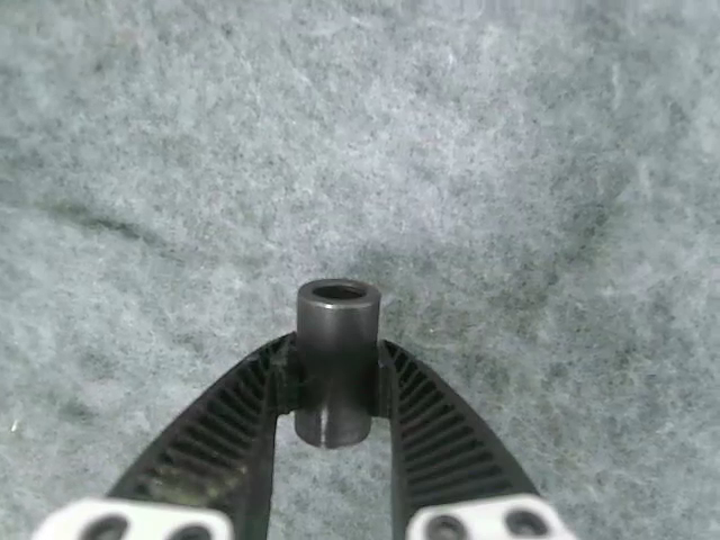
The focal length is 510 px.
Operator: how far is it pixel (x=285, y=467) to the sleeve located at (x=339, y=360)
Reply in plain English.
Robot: The distance separating pixel (x=285, y=467) and the sleeve located at (x=339, y=360) is roughly 4.8cm.
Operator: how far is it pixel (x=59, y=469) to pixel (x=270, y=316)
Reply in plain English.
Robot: The distance separating pixel (x=59, y=469) and pixel (x=270, y=316) is roughly 7.2cm.
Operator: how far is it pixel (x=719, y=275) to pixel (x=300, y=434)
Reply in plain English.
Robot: The distance separating pixel (x=719, y=275) and pixel (x=300, y=434) is roughly 12.7cm.
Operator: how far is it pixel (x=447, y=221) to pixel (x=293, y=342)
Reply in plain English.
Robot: The distance separating pixel (x=447, y=221) and pixel (x=293, y=342) is roughly 5.5cm.
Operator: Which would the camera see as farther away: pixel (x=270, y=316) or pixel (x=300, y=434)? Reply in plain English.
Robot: From the camera's viewpoint, the farther of pixel (x=270, y=316) and pixel (x=300, y=434) is pixel (x=270, y=316).
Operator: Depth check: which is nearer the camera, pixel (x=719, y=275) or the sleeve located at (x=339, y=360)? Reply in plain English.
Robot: Between pixel (x=719, y=275) and the sleeve located at (x=339, y=360), the one more in the foreground is the sleeve located at (x=339, y=360).
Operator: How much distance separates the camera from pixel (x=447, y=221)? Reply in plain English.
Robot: Along the camera's viewing axis, pixel (x=447, y=221) is 14.5cm out.
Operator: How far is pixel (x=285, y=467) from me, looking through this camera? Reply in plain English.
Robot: From where the picture was taken, pixel (x=285, y=467) is about 14.3cm away.
